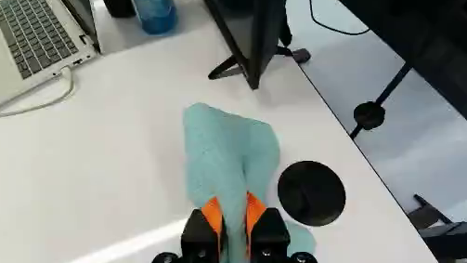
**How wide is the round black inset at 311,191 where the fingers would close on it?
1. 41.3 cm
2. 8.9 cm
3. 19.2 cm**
2. 8.9 cm

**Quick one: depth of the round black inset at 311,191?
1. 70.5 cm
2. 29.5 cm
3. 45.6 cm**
2. 29.5 cm

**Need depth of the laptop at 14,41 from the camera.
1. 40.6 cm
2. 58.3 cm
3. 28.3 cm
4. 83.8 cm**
1. 40.6 cm

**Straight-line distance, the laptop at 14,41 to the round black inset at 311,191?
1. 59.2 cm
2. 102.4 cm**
1. 59.2 cm

